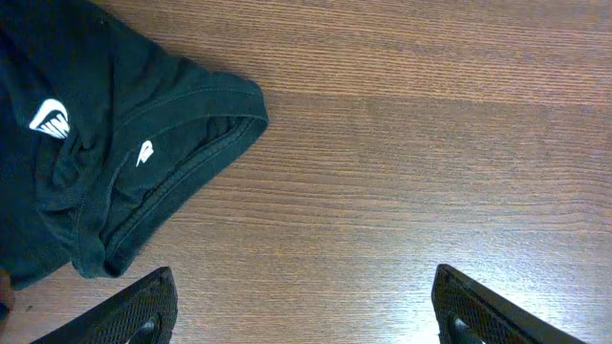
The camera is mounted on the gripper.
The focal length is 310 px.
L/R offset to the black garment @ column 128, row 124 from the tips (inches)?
Left: 4.6 inches.

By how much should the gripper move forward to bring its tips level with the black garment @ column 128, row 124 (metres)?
About 0.124 metres.

